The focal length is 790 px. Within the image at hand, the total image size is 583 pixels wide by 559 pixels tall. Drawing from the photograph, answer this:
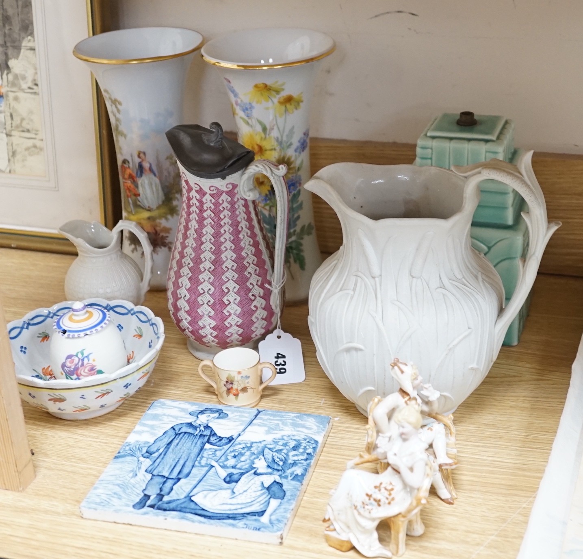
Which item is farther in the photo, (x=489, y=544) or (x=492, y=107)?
(x=492, y=107)

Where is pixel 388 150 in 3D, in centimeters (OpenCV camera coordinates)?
(12, -17, 101)

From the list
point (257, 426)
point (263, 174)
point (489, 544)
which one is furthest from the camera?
point (263, 174)

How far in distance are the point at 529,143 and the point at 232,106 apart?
38 cm

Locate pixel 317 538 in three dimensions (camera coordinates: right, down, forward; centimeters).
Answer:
(2, 21, 64)

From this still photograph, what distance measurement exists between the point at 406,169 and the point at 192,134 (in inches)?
8.8

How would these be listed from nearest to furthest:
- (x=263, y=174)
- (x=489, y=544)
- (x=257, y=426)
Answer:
1. (x=489, y=544)
2. (x=257, y=426)
3. (x=263, y=174)

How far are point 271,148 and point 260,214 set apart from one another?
0.26 ft

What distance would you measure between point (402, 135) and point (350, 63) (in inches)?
4.5

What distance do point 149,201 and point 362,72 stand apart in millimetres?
314

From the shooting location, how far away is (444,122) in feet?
2.87

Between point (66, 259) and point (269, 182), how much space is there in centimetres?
35

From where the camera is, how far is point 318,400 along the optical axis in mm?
822

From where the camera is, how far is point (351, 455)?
738 mm

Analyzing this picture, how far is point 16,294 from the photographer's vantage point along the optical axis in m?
1.02

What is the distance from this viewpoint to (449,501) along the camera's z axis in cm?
67

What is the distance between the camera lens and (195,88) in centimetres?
107

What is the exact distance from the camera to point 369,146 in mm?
1019

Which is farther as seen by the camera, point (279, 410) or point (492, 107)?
point (492, 107)

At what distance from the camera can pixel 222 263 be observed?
2.75 feet

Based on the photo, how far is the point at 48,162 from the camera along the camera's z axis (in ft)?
3.58

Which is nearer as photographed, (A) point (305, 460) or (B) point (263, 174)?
(A) point (305, 460)

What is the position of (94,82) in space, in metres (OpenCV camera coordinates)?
(-0.25, -0.25, 1.02)
